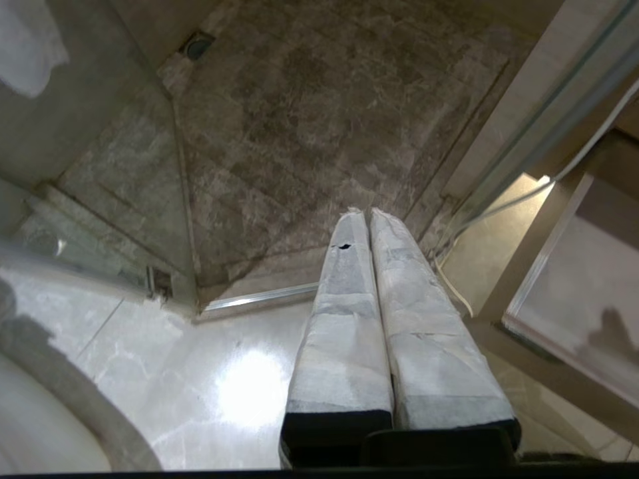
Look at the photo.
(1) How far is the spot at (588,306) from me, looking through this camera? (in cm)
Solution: Somewhere near 79.0 cm.
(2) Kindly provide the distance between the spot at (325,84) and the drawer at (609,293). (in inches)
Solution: roughly 33.8 in
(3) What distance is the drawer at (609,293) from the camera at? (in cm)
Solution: 79.4 cm or so.
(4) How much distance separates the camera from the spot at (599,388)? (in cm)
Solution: The spot at (599,388) sits about 59.1 cm away.
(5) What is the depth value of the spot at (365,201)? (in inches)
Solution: Close to 43.3 in.
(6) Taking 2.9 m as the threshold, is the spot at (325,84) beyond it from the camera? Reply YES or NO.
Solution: NO.
